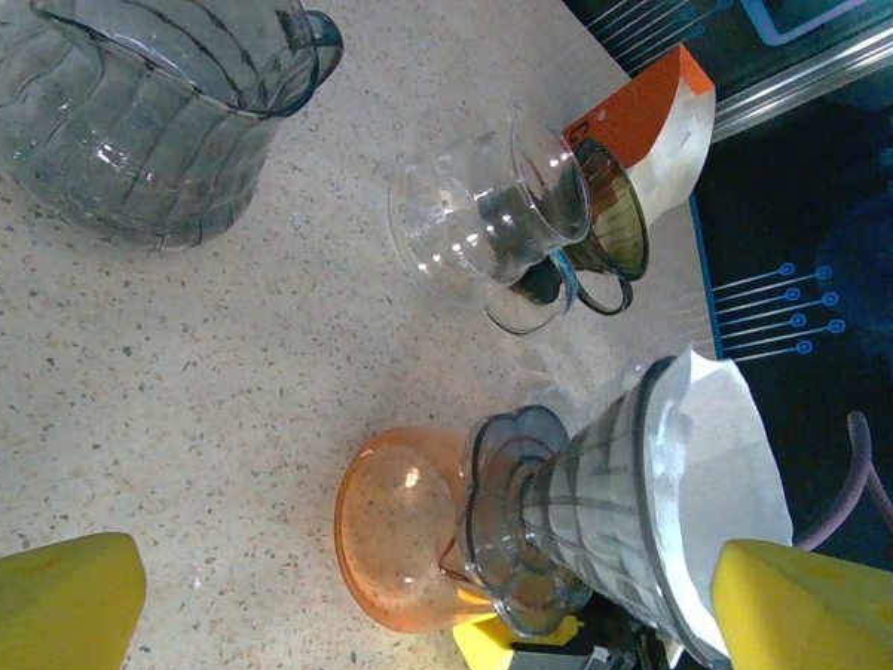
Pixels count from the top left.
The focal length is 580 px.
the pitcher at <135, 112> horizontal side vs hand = Left
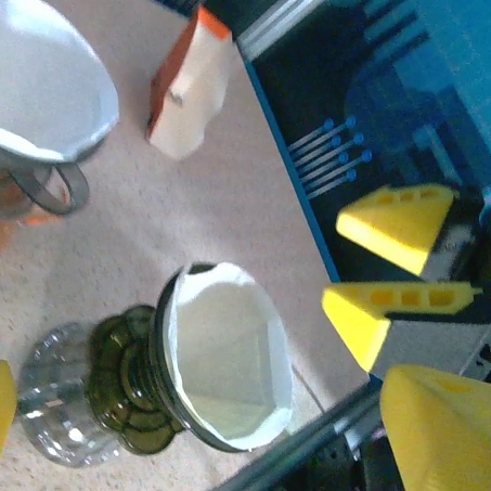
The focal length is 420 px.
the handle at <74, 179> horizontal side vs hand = Left
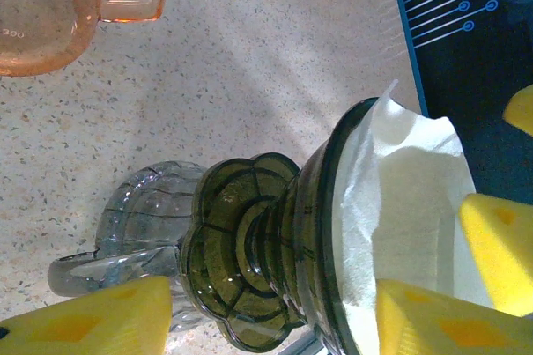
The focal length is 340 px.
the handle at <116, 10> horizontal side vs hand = Left
